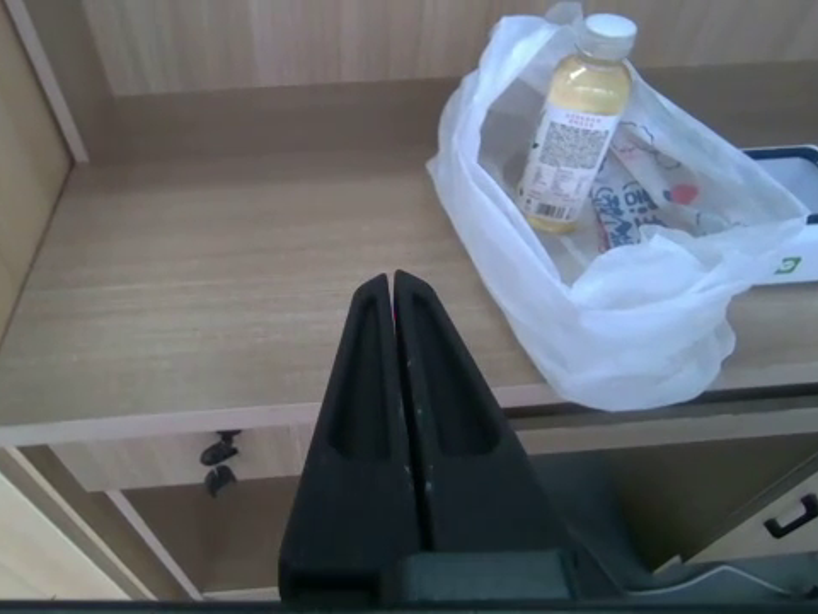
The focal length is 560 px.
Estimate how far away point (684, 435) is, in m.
0.54
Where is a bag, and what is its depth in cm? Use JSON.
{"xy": [614, 292], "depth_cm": 35.8}
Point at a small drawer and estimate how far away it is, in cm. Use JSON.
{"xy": [149, 461], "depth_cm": 47.3}
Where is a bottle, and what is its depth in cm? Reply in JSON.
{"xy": [592, 79], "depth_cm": 42.6}
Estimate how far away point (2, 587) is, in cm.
61.1
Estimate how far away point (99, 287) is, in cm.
47.8
